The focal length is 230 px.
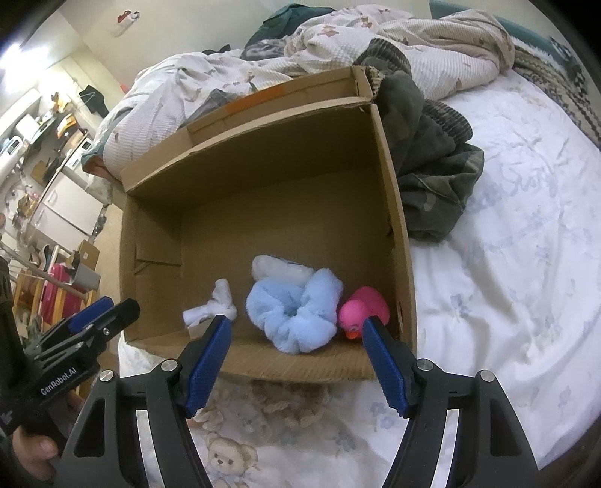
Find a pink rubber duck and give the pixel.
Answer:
(363, 312)

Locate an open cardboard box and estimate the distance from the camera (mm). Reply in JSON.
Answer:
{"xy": [394, 210], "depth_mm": 129}

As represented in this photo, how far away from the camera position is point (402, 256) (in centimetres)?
12.9

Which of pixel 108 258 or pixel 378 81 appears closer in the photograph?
pixel 378 81

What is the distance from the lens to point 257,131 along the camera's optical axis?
157 mm

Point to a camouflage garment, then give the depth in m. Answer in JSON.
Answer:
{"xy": [432, 180], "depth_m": 0.183}

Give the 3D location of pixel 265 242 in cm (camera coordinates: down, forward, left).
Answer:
(-2.0, 25.5, 3.7)

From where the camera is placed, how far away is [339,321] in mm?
182

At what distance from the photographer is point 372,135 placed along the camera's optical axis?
0.529ft

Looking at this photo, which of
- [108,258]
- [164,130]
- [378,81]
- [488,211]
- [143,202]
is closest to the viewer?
[378,81]

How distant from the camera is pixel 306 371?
0.460 feet

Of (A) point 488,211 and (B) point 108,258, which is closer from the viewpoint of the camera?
(A) point 488,211

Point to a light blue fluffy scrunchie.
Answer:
[297,308]

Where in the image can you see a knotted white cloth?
[210,310]

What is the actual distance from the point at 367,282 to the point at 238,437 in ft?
0.726

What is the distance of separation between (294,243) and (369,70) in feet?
0.596

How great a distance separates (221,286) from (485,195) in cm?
33.1

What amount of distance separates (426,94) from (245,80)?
0.456m

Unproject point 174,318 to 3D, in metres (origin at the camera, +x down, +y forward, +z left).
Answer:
(0.078, 0.270, 0.166)

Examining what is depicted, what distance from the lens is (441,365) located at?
0.552ft

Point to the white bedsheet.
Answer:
[507,282]

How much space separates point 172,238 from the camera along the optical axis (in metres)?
0.286

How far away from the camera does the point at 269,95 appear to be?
0.272 meters
